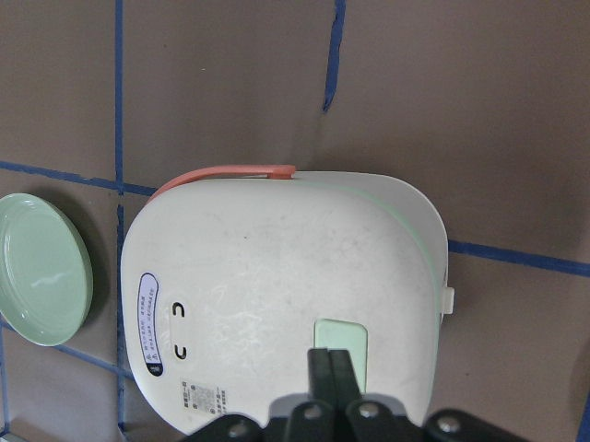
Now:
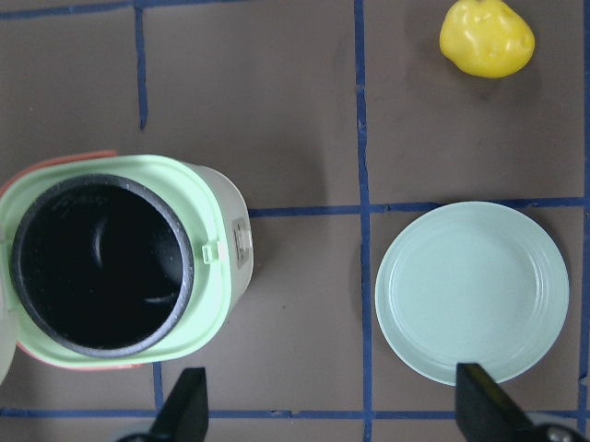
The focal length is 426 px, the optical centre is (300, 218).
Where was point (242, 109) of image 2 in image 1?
[468, 99]
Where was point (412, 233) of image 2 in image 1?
out of view
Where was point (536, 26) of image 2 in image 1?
out of view
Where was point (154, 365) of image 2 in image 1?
hidden
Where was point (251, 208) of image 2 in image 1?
[450, 239]
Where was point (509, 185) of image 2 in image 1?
out of view
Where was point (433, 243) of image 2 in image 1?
out of view
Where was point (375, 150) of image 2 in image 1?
out of view
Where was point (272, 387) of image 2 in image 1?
out of view
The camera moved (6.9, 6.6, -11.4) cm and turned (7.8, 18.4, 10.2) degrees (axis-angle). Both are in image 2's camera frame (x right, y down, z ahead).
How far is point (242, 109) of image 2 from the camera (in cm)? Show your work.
Match in image 1: (468, 99)
Lens distortion: small
Without the rotation = (468, 99) rotated by (-7.8, -18.4, -10.2) degrees = (305, 151)
Parallax in x = 305 - 242 = 63 px
Pixels from centre = 305 - 300 = 5 px
Depth = (focal length · move right - pixels from centre · move ahead) / parallax = (426 · 6.9 - 5 · (-11.4)) / 63 = (2939.4 - (-57)) / 63 = 2996.4 / 63 = 47.6 cm
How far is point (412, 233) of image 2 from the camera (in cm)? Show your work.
Match in image 1: out of view, so can't triangulate
Estimated depth ≈ 46.0 cm
